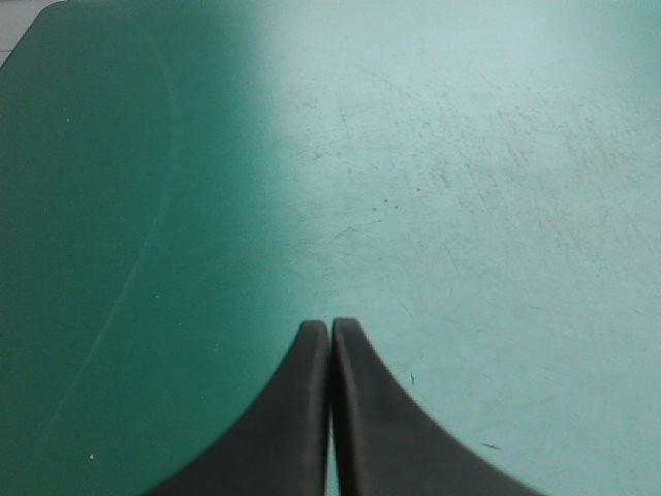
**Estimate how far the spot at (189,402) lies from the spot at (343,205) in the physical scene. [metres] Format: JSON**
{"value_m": 0.18}

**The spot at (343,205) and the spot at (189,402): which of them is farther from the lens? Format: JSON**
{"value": "spot at (343,205)"}

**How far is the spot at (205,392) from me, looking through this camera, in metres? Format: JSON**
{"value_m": 0.28}

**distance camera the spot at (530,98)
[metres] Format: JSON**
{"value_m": 0.50}

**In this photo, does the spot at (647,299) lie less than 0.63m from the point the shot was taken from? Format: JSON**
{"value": true}

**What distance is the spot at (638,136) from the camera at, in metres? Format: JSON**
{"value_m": 0.45}

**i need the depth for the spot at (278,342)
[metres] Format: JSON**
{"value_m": 0.30}

